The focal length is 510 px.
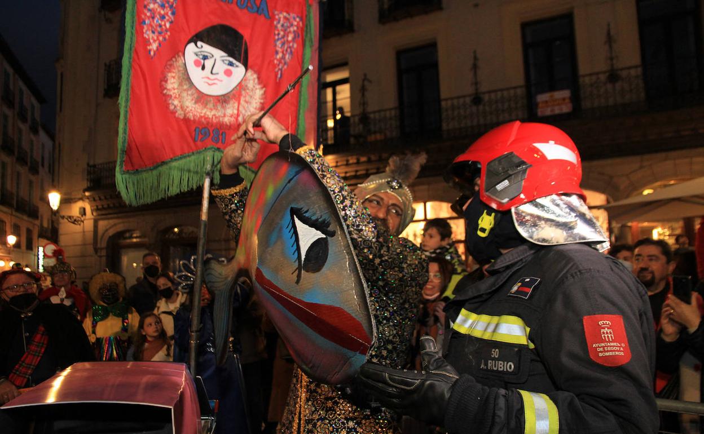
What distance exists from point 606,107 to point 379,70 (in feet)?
18.1

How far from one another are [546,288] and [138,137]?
2.58 meters

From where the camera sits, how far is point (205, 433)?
1.74m

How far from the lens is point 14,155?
33469 mm

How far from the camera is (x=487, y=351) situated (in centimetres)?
134

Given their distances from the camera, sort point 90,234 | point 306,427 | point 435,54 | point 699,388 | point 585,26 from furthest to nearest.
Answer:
1. point 90,234
2. point 435,54
3. point 585,26
4. point 699,388
5. point 306,427

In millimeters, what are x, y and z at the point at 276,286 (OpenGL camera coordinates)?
(-291, -265, -1942)

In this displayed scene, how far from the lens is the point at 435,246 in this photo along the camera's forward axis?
4.76 m

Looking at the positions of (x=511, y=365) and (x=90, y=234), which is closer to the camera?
(x=511, y=365)

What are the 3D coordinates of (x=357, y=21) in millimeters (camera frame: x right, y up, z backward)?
(143, 5231, -13539)

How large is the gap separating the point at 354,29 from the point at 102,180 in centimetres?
937

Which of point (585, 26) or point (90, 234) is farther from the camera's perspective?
point (90, 234)

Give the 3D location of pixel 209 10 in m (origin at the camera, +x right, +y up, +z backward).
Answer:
(-0.89, 1.29, -3.15)

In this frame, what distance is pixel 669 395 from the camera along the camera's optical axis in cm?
302

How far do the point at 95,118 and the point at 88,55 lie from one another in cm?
220

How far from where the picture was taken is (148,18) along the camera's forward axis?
307cm

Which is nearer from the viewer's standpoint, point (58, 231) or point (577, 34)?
point (577, 34)

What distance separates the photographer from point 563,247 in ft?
4.42

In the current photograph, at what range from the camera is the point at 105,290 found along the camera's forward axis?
591 centimetres

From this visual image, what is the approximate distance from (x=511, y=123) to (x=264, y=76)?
201 centimetres

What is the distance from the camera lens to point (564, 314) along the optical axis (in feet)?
3.89

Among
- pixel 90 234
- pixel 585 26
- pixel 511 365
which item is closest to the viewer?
pixel 511 365

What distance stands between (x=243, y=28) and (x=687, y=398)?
3.46 meters
